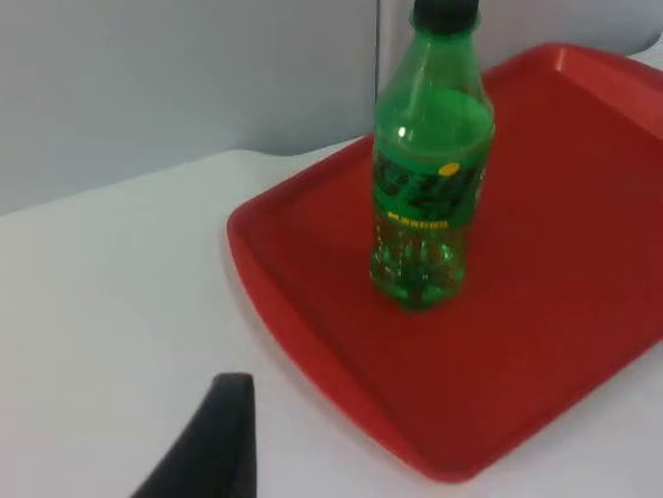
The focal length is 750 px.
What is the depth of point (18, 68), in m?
0.515
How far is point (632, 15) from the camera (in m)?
0.677
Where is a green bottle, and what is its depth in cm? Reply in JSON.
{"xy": [435, 112], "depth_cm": 38.0}
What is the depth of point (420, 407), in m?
0.468
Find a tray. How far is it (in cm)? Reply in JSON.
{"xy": [451, 382], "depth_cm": 47.9}
